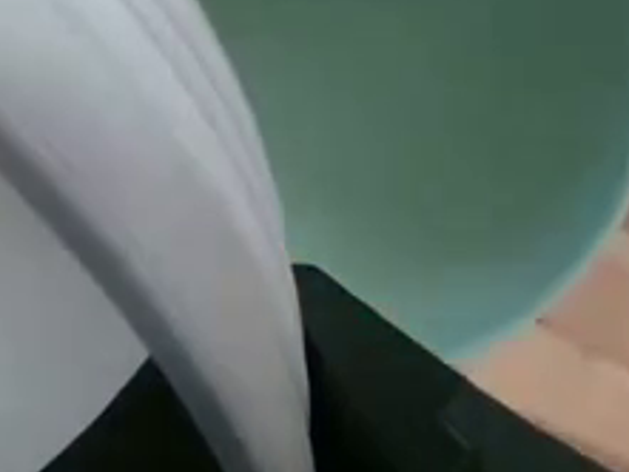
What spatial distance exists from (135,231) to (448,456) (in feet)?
0.086

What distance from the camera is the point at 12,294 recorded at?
0.126 meters

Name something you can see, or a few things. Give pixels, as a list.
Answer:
- pale mint green bowl [428, 7]

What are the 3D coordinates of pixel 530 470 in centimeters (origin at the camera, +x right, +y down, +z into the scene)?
(1.4, 1.5, 6.5)

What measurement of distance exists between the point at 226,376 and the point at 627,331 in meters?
0.331

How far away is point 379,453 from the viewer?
0.068 metres

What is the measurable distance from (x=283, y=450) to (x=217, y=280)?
1.4 cm

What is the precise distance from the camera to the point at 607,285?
1.203 feet

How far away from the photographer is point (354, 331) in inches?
3.48

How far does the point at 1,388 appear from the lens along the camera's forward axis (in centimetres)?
13.2

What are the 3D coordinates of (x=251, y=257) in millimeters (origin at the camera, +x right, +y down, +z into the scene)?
(-5, 2, 76)

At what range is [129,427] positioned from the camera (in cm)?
6.8

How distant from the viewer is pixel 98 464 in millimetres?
62

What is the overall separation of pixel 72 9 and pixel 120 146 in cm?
1.0

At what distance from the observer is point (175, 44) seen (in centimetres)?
7.4
